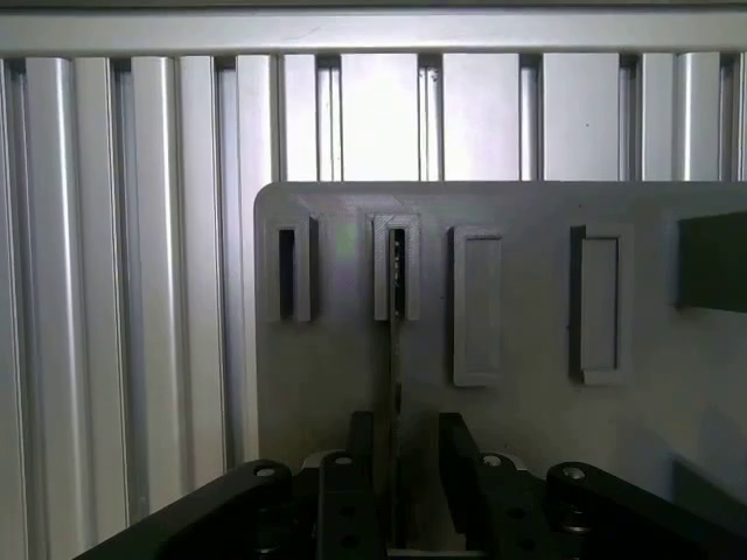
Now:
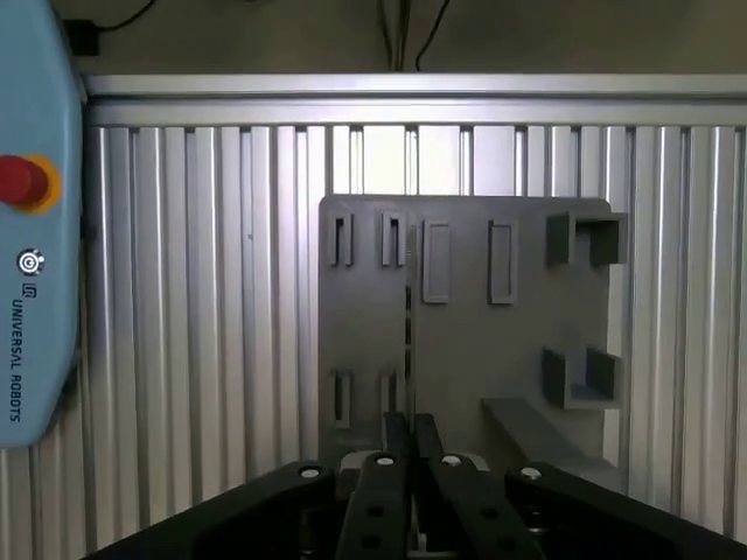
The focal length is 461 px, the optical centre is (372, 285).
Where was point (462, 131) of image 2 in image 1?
[523, 63]
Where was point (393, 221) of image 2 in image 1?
[395, 231]
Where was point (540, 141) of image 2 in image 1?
[666, 80]
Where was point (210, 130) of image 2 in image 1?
[55, 62]
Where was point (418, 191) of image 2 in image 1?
[442, 174]
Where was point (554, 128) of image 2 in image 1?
[691, 57]
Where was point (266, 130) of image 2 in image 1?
[161, 62]
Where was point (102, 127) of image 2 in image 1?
out of view
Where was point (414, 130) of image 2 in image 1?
[435, 61]
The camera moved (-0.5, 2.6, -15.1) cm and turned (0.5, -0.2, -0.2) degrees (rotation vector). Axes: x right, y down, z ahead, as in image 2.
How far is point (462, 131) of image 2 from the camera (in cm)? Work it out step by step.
In image 1: (523, 63)
Lens distortion: small
Corrected for the turn = (523, 63) rotated by (-0.5, 0.2, 0.2) degrees = (525, 68)
Disparity in x = 525 − 462 = 63 px
Pixels from centre = 525 − 372 = 153 px
Depth = (focal length × move right − pixels from centre × move ahead) / disparity = (461 × (-0.5) − 153 × (-15.1)) / 63 = (-230.5 − (-2310.3)) / 63 = 2079.8 / 63 = 33.0 cm
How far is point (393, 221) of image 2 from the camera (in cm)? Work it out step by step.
In image 1: (395, 231)
Lens distortion: small
Corrected for the turn = (395, 231) rotated by (-0.5, 0.2, 0.2) degrees = (397, 235)
Disparity in y = 235 − 221 = 14 px
Pixels from centre = 235 − 285 = -50 px
Depth = (focal length × move down − pixels from centre × move ahead) / disparity = (461 × 2.6 − (-50) × (-15.1)) / 14 = (1198.6 − 755) / 14 = 443.6 / 14 = 31.7 cm
